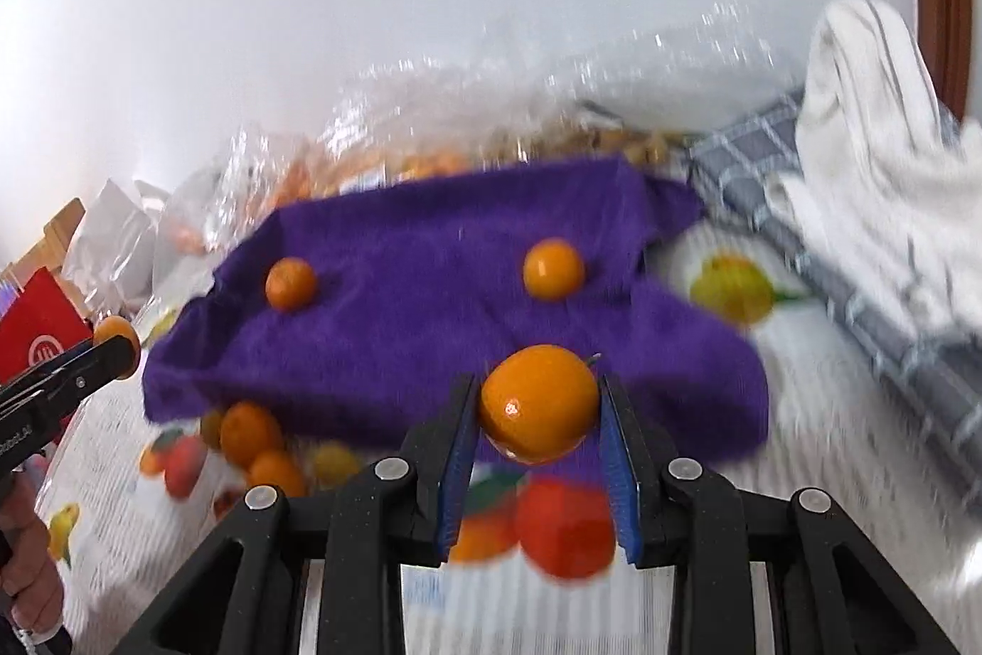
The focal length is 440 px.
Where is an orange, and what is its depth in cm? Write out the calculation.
Position in the image: (538, 405)
Edges: (489, 439), (590, 369)
Size in the image = sqrt((590 - 489)^2 + (439 - 369)^2) = 123 px
Real size ≈ 3.1 cm
Depth = focal length * real size / size in the image = 440 * 3.1 / 123 = 11.1 cm
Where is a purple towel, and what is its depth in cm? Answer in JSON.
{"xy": [416, 332], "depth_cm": 25.3}
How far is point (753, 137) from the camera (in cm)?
28.7
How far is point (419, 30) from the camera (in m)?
0.387
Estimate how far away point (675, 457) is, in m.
0.081
